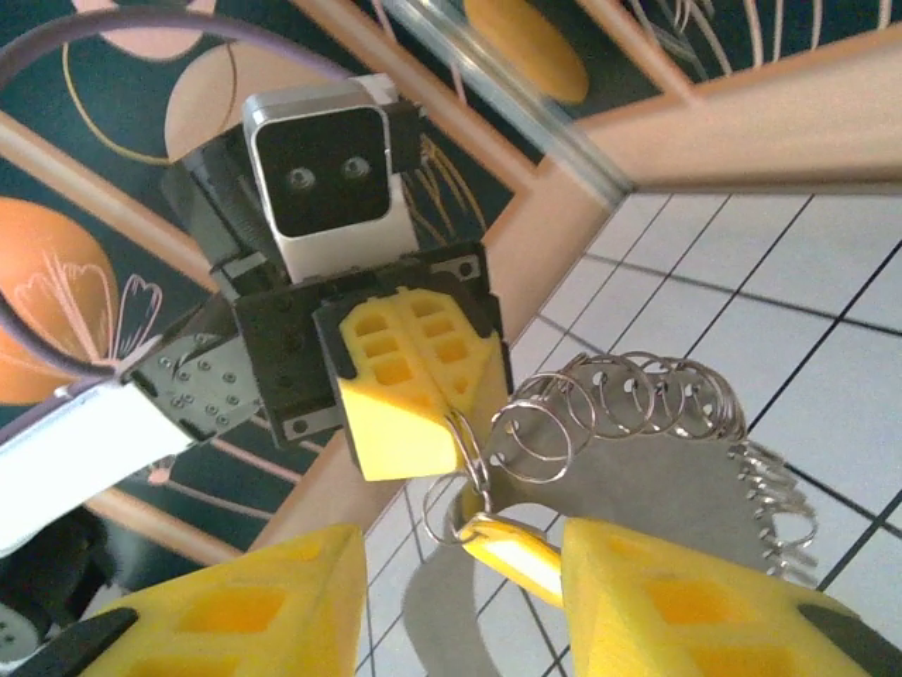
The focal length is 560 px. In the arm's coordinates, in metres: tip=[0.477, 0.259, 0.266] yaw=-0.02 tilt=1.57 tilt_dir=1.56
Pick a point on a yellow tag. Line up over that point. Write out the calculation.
Yellow tag: at (509, 546)
Going straight down, the gripper lands: below the picture
Offset right in the picture ~ -0.019 m
Offset up in the picture ~ 0.034 m
Picture right, in the arm's axes = (cos(yaw), sin(yaw)) = (cos(-0.02), sin(-0.02)) = (1.000, -0.020)
Picture up, in the arm's axes = (-sin(yaw), cos(yaw)) = (0.020, 1.000)
Move = offset right * picture right + offset up * picture up = -0.019 * (1.000, -0.020) + 0.034 * (0.020, 1.000) = (-0.018, 0.034) m
New position = tip + move = (0.477, 0.259) + (-0.018, 0.034) = (0.459, 0.293) m
Length of the move = sqrt((-0.018)**2 + 0.034**2) = 0.038 m
Lined up before moving (within 0.02 m)? 0.038 >= 0.02, so no
